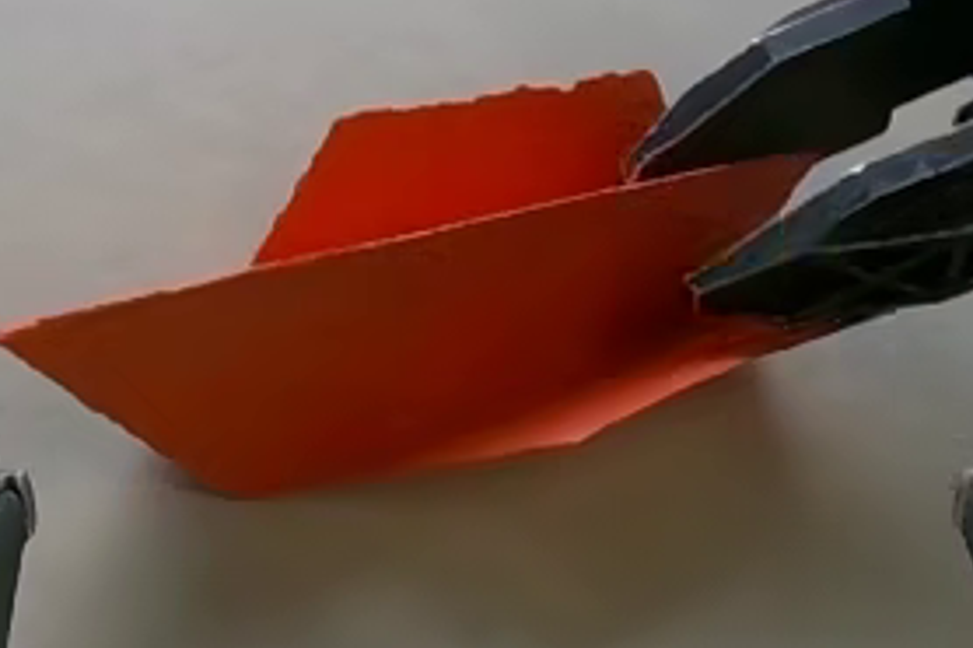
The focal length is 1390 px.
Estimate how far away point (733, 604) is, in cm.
21.1
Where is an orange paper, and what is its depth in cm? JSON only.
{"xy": [467, 292], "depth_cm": 19.3}
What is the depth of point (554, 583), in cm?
20.6
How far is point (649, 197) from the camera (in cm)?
20.2
